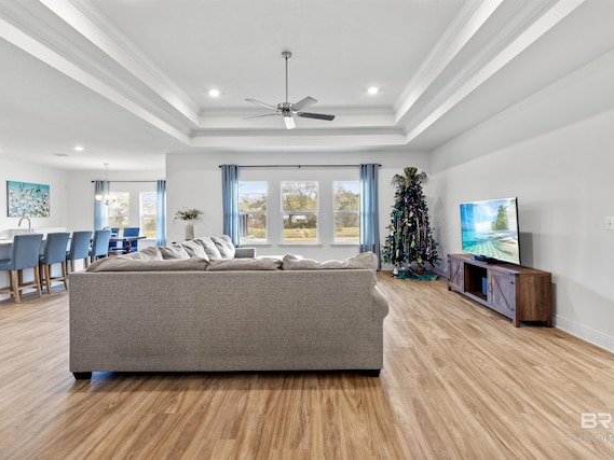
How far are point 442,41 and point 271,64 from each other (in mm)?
1928

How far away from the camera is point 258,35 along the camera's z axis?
11.4ft

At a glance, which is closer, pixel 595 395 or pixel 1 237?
pixel 595 395

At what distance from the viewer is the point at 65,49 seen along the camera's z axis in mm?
3090

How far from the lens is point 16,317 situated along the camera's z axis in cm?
397

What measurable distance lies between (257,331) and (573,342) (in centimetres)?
284

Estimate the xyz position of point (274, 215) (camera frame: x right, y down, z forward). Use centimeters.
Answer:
(-69, -30, 728)

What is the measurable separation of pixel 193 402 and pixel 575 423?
2.18 m

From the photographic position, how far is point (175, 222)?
718 centimetres

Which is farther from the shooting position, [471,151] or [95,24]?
[471,151]

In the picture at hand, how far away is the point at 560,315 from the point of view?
11.2 feet

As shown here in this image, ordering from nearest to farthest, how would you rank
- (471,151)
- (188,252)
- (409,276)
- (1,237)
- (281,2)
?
1. (281,2)
2. (188,252)
3. (471,151)
4. (409,276)
5. (1,237)

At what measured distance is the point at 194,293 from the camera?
238 cm

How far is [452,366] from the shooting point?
255 cm

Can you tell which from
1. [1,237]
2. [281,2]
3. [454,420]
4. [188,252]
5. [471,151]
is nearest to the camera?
[454,420]

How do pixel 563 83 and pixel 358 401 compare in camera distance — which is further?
pixel 563 83

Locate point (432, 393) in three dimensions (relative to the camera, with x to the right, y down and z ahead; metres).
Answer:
(0.80, 1.05, 2.17)

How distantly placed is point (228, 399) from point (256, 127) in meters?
4.91

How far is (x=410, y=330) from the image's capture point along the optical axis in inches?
134

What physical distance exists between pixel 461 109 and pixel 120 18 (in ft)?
12.7

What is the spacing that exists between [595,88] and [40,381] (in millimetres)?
4993

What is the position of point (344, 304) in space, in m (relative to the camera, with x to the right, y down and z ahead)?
(0.26, 0.52, 2.37)

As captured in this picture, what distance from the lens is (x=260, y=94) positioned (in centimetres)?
500
